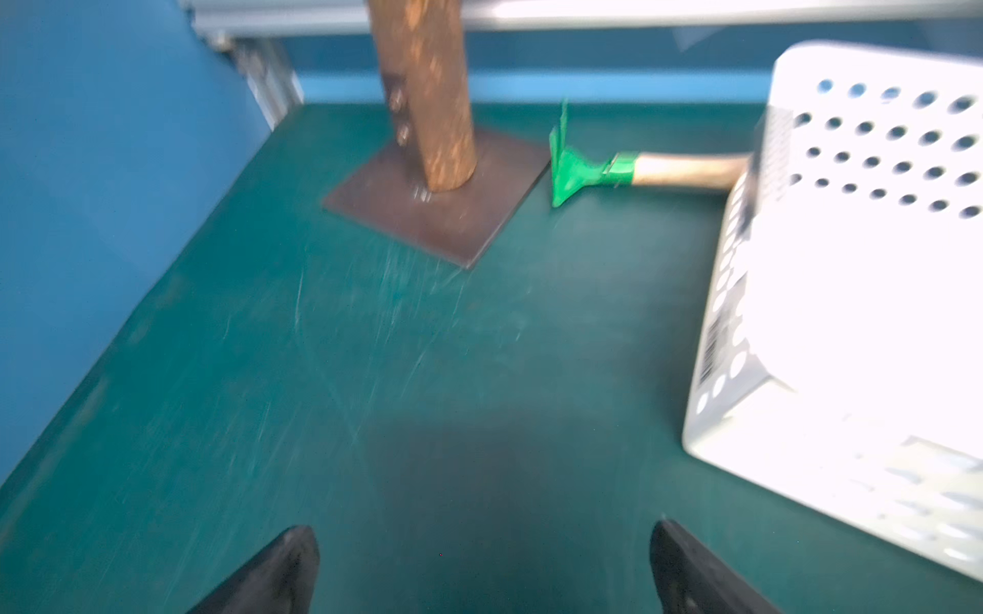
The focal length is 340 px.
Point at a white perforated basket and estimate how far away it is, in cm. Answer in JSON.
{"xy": [876, 149], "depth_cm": 19.2}
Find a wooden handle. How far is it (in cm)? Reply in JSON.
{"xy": [684, 171], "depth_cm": 23.3}
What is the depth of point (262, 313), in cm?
22.8
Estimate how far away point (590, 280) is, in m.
0.215
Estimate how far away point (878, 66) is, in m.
0.172
